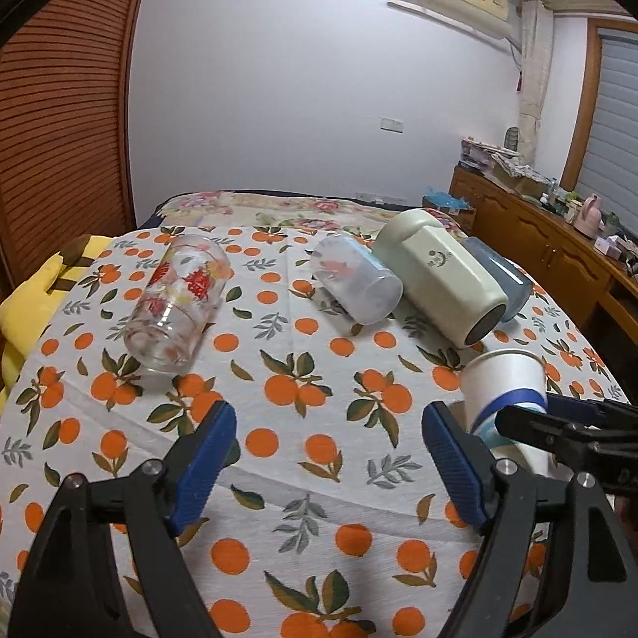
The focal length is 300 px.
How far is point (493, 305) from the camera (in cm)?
22.9
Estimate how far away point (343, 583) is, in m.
0.115
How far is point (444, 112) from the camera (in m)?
1.704
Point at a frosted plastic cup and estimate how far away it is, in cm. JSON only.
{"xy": [367, 289], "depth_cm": 24.9}
